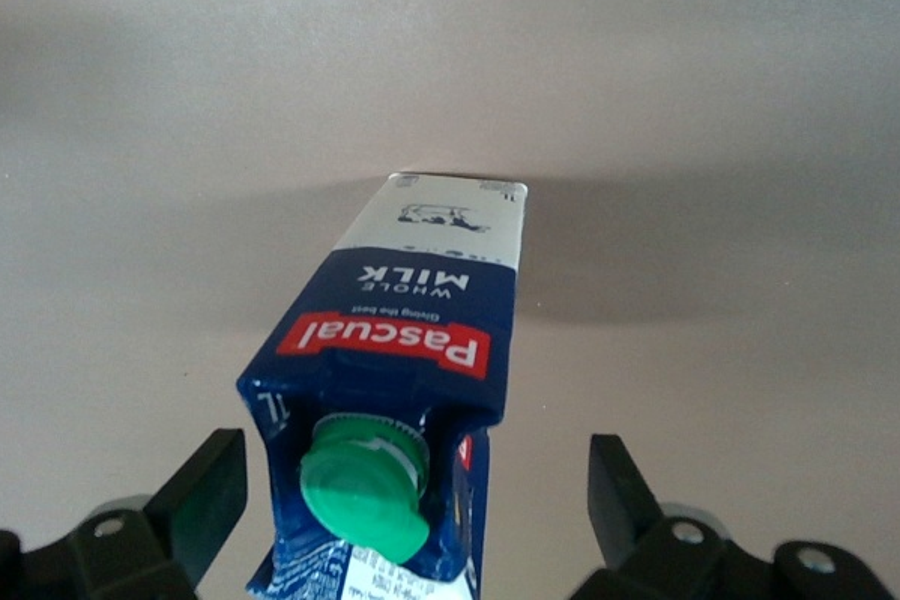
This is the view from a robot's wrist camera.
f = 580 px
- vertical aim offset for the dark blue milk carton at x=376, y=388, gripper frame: up by 29 mm
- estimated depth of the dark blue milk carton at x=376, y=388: 141 mm
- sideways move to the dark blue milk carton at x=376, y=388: left by 9 mm
